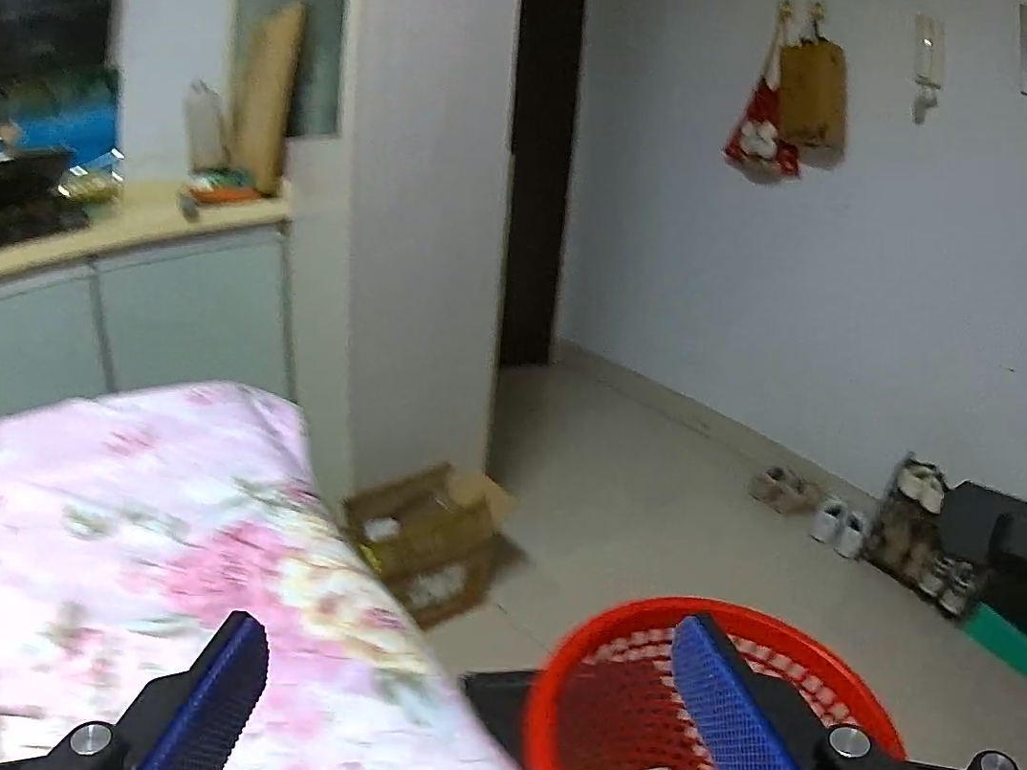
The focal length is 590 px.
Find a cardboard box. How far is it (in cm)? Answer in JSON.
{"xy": [426, 533], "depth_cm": 106.1}
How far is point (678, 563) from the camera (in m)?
1.378
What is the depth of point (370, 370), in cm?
99.7
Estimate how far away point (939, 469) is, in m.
1.268
